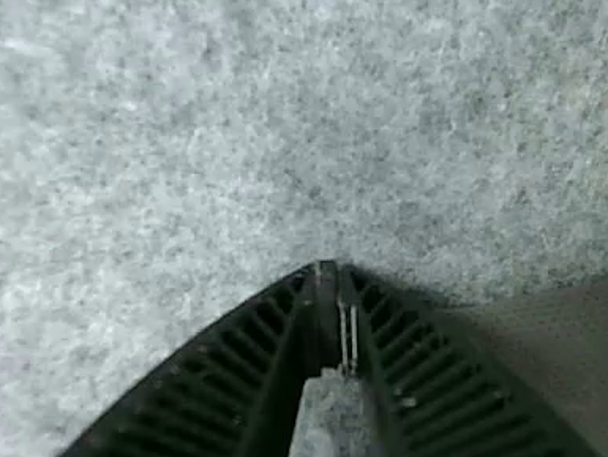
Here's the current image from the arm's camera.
Seen from the camera, the surface at (390, 287) lies at a depth of 0.120 meters.
Seen from the camera, the surface at (452, 432) lies at a depth of 0.089 meters.
The segment joining the surface at (120, 353) and the surface at (411, 228) has a length of 0.055 meters.
The distance of the surface at (199, 326) from the surface at (529, 95) is about 0.071 meters.
From where the picture was taken, the surface at (411, 228) is about 0.128 meters away.
